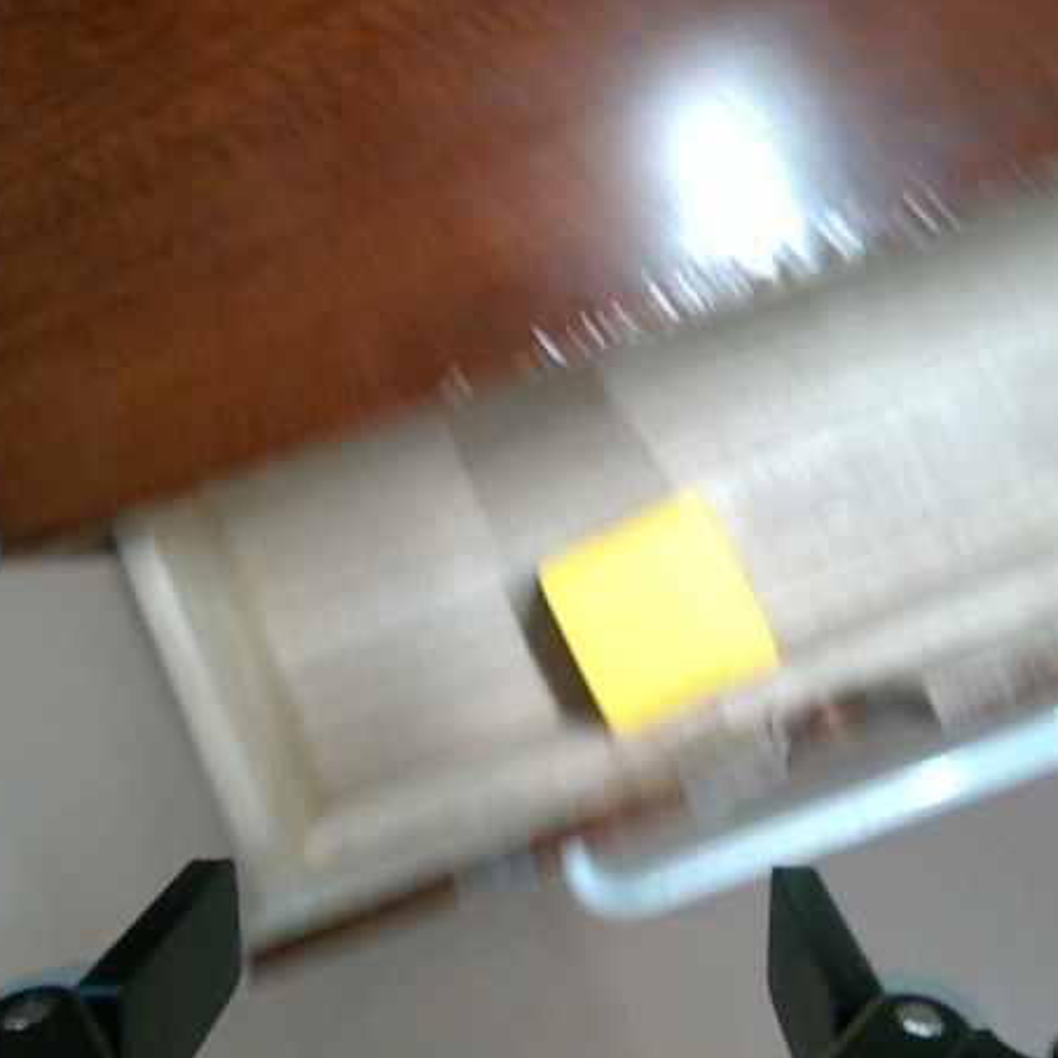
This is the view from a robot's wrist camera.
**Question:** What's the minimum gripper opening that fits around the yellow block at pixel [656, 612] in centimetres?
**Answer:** 5.7

